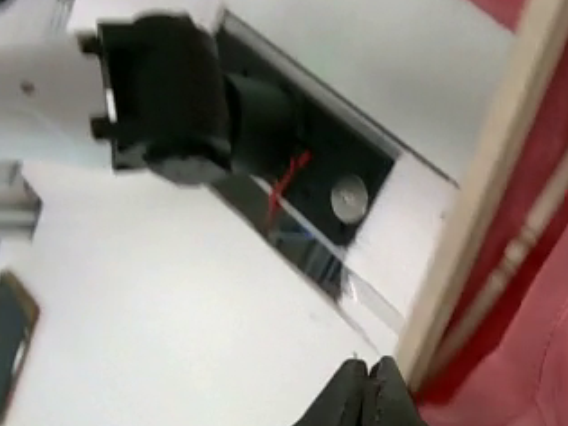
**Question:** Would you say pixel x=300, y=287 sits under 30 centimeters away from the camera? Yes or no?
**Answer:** no

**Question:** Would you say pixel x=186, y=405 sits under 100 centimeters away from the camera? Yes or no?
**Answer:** yes

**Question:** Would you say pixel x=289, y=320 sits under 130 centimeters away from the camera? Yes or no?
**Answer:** yes

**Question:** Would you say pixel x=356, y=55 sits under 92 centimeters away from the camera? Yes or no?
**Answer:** yes

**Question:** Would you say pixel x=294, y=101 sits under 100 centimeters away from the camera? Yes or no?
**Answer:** yes

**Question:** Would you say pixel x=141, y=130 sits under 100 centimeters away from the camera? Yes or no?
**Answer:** yes

